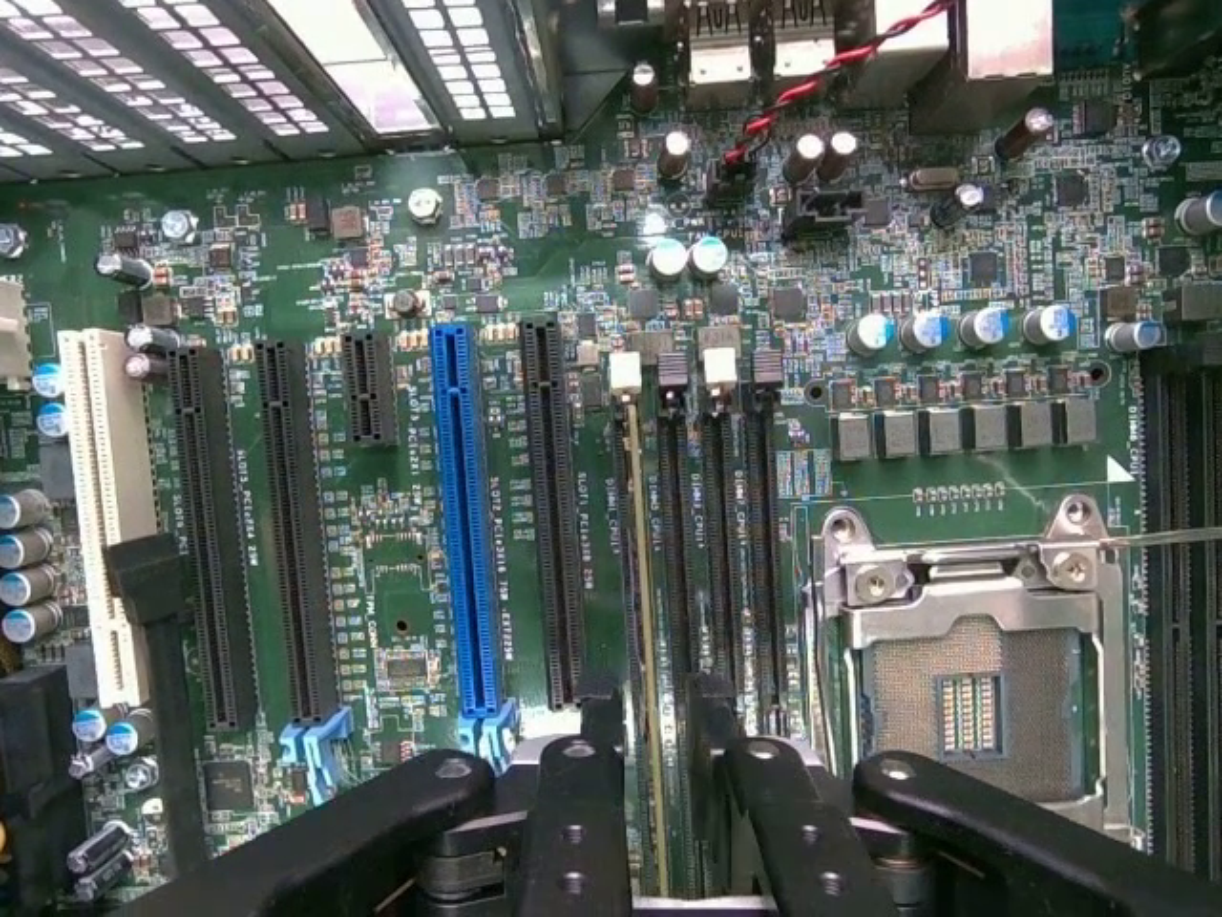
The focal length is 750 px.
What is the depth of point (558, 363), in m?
0.17
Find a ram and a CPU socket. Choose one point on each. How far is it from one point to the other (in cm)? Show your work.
Ram: pixel (642, 572), depth ≈ 17.6 cm
CPU socket: pixel (965, 688), depth ≈ 18.0 cm
Difference across the image ≈ 8.3 cm
Depth difference = 18.0 - 17.6 = 0.4 cm
Straight-line distance = sqrt(difference across the image^2 + depth difference^2) = sqrt(8.3^2 + 0.4^2) = 8.3 cm
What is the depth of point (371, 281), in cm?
17.8
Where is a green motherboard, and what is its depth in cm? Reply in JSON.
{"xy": [382, 289], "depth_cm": 17.8}
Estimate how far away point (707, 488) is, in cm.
17.8
